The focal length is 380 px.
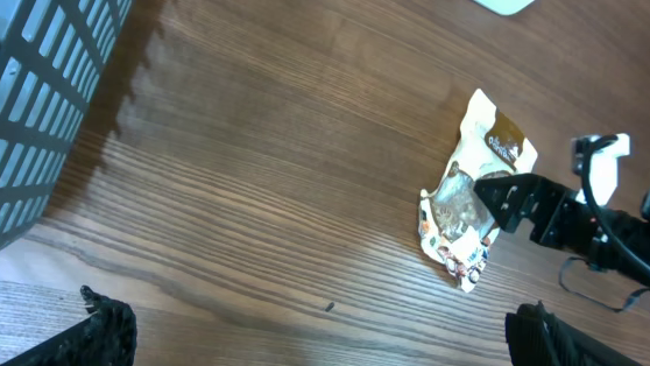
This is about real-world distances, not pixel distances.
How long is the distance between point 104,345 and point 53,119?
0.257 m

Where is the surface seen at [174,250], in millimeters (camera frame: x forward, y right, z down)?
(386, -155, 69)

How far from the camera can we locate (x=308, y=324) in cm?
43.3

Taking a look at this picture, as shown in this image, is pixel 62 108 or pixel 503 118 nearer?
pixel 62 108

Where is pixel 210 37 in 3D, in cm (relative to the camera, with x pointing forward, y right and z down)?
(40.0, -12.1, -15.3)

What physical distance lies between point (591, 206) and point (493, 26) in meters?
0.289

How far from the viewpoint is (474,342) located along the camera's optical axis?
51.2 cm

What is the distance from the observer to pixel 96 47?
1.013 ft

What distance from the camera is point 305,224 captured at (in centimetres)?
43.3

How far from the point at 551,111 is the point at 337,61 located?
34.3cm

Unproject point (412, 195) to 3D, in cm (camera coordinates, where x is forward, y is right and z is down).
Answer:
(48.0, 11.1, 1.6)

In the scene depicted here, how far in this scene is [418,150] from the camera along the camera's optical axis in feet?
1.587

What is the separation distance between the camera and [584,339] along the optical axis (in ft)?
0.235

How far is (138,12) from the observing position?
376 mm

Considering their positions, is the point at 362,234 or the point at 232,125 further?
the point at 362,234

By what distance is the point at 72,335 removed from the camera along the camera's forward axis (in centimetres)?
7.4

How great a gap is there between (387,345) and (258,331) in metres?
0.166

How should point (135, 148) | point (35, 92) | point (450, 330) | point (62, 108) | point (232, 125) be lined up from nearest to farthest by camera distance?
point (35, 92) → point (62, 108) → point (135, 148) → point (232, 125) → point (450, 330)

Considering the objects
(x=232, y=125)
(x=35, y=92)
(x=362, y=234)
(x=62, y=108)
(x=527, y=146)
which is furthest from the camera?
(x=527, y=146)

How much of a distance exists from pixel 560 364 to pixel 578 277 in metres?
0.621

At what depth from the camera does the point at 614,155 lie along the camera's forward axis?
39.3 centimetres

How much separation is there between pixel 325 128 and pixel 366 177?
3.03 inches

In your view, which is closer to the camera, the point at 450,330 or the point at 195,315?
the point at 195,315
